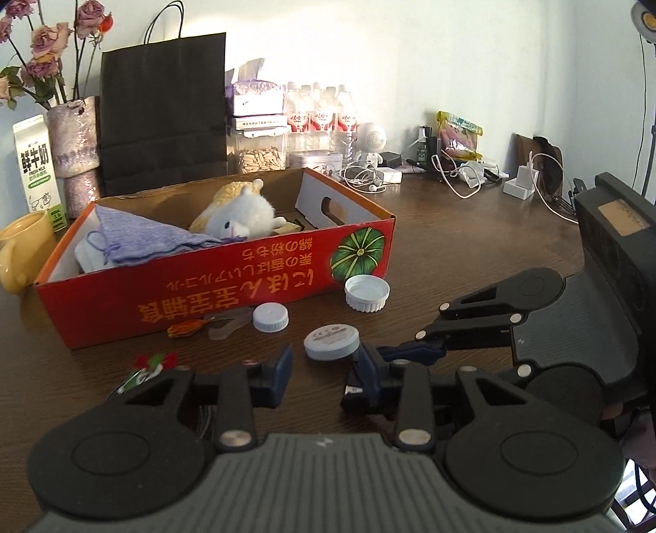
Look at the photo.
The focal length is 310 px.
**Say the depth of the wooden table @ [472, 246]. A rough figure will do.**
The wooden table @ [472, 246] appears at a camera distance of 408 mm.

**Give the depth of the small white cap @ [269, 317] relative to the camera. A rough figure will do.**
Measured from the camera, the small white cap @ [269, 317] is 247 mm away.

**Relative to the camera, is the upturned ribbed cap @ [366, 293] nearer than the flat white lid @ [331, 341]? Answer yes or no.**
no

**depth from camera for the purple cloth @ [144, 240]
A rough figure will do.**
From the look of it, the purple cloth @ [144, 240] is 207 mm from the camera.

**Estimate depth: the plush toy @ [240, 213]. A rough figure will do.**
The distance between the lens and the plush toy @ [240, 213] is 259 mm.

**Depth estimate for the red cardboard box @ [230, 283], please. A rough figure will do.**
The distance from the camera to the red cardboard box @ [230, 283] is 238 mm.

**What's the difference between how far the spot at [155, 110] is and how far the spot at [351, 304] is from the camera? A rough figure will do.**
The range offset of the spot at [155, 110] beyond the spot at [351, 304] is 170 mm.

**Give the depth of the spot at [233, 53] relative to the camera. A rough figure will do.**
From the lens, the spot at [233, 53] is about 524 mm away.

